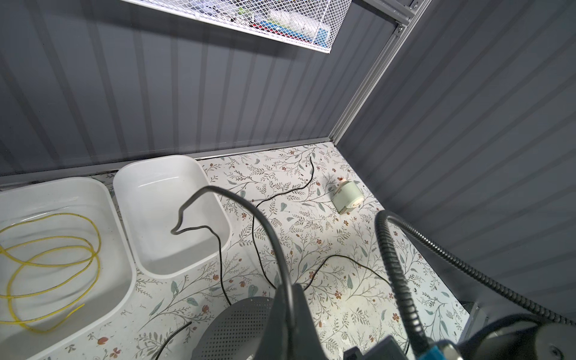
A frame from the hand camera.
1. how far away is point (342, 102) from point (125, 184)
A) 728 mm B) 1563 mm C) 3356 mm
A
2. how far away is point (103, 72) from point (357, 133)
A) 1549 mm B) 412 mm C) 3006 mm D) 799 mm
D
3. how far away is point (90, 35) from point (50, 308)
A) 198 mm B) 393 mm C) 99 mm D) 783 mm
B
